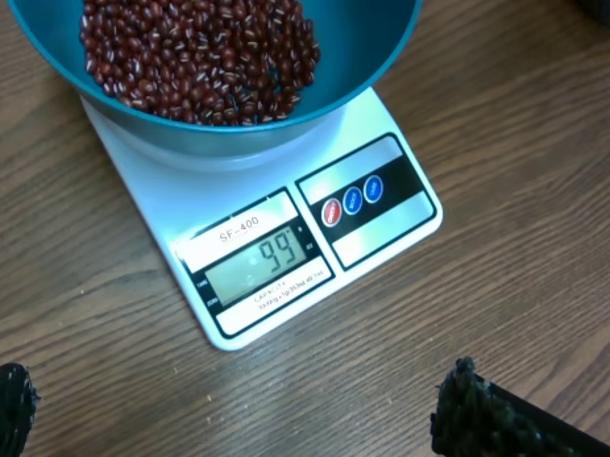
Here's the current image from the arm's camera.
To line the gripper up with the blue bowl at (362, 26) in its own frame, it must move 7.4 cm up.
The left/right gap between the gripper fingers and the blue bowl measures 5.9 cm right.
